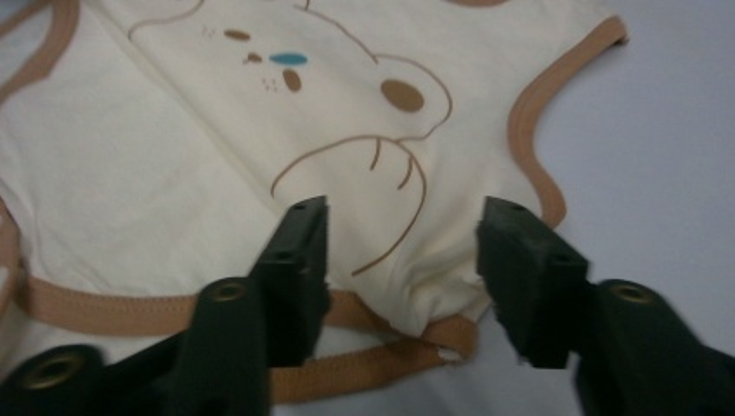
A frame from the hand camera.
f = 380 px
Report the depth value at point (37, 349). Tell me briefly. About 122 millimeters.
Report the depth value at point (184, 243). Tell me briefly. About 140 millimeters.
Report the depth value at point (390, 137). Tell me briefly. About 156 millimeters.
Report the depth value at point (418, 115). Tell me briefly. About 168 millimeters.
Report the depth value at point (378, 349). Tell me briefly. About 122 millimeters.
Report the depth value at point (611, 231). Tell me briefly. About 144 millimeters.
